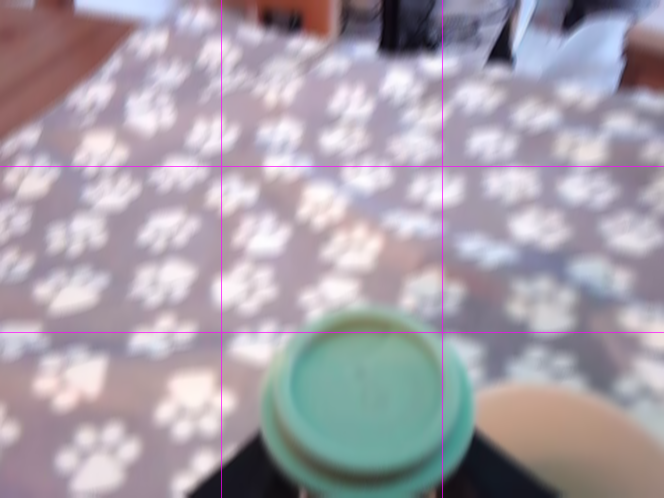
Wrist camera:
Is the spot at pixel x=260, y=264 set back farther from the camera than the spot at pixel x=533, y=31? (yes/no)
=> No.
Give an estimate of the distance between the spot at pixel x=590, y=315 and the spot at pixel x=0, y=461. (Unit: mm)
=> 264
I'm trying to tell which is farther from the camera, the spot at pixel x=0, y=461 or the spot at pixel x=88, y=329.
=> spot at pixel x=88, y=329
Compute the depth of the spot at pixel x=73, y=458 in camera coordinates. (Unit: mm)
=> 254
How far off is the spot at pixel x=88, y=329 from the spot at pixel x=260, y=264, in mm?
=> 89
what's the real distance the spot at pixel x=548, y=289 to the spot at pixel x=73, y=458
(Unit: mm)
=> 226
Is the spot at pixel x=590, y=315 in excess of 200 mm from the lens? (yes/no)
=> Yes.
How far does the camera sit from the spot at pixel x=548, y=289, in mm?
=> 308
